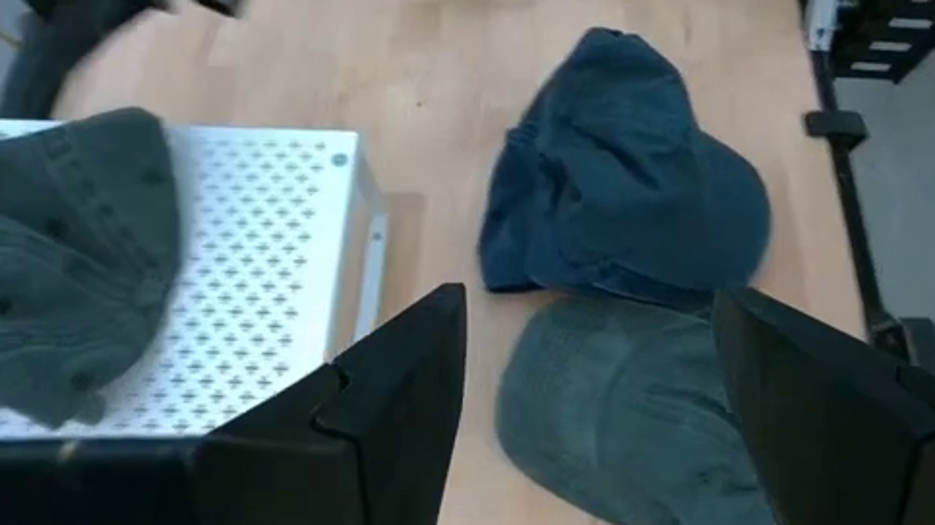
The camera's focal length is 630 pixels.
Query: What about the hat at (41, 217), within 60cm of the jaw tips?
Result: Yes.
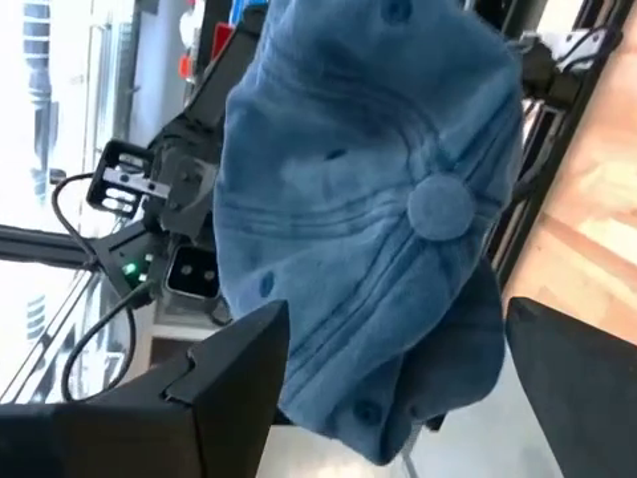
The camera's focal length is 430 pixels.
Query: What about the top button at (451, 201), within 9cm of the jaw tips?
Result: Yes.
